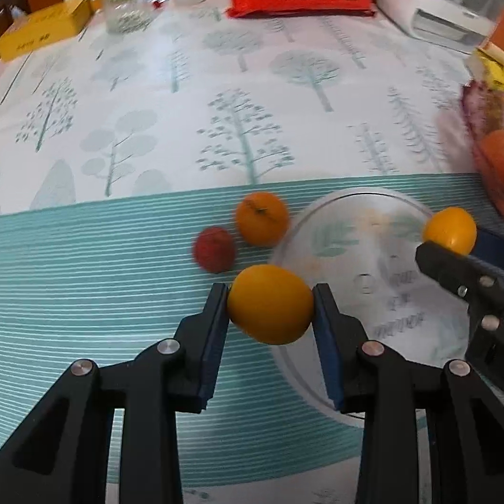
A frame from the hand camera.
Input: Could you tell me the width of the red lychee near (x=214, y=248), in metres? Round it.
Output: Somewhere near 0.03 metres.
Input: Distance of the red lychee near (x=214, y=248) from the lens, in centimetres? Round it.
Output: It's 19 centimetres away.
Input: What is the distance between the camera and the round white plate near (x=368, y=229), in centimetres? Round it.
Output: Depth: 24 centimetres.
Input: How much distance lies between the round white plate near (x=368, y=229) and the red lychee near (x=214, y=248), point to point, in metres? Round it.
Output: Close to 0.13 metres.
